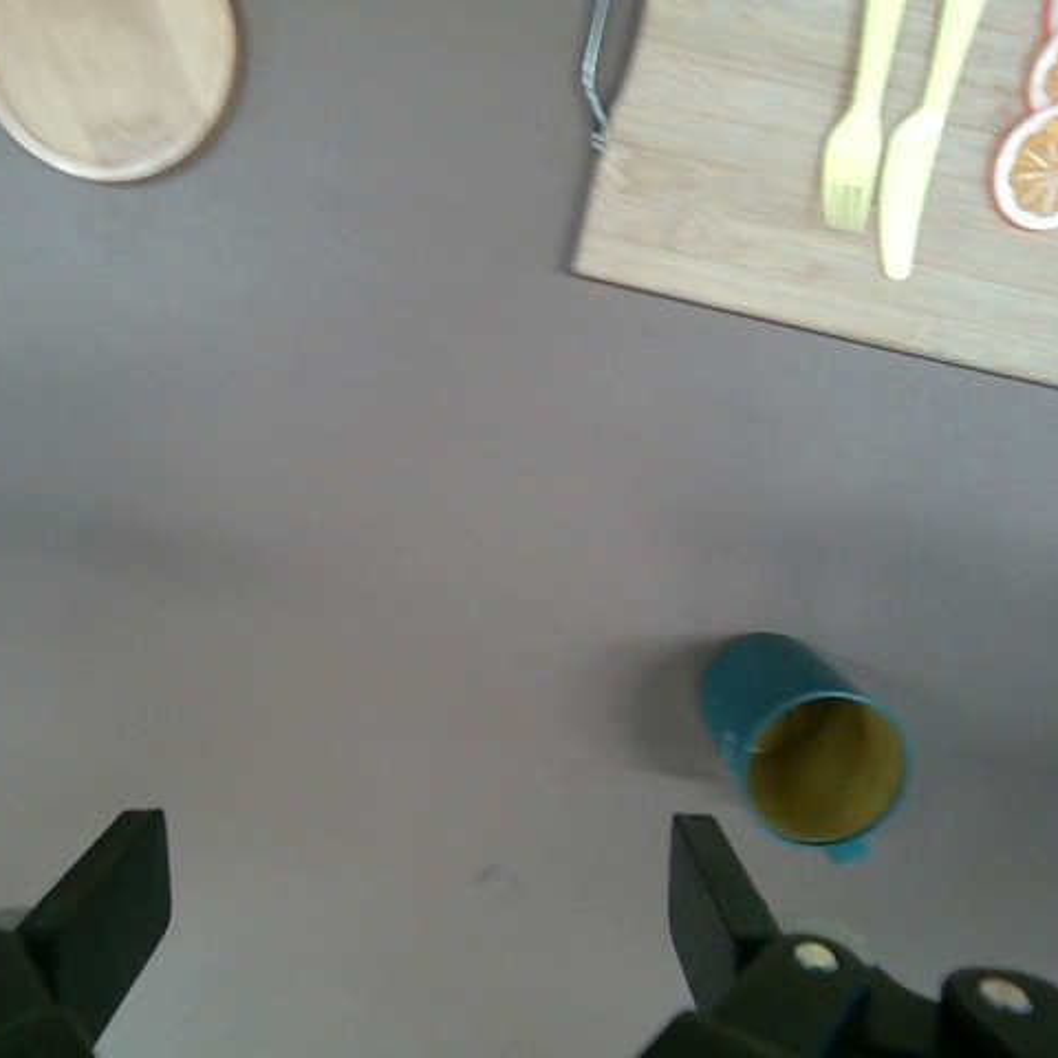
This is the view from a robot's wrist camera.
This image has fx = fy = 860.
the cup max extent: 4.5 in.
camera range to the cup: 17.4 in.
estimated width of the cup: 3.1 in.
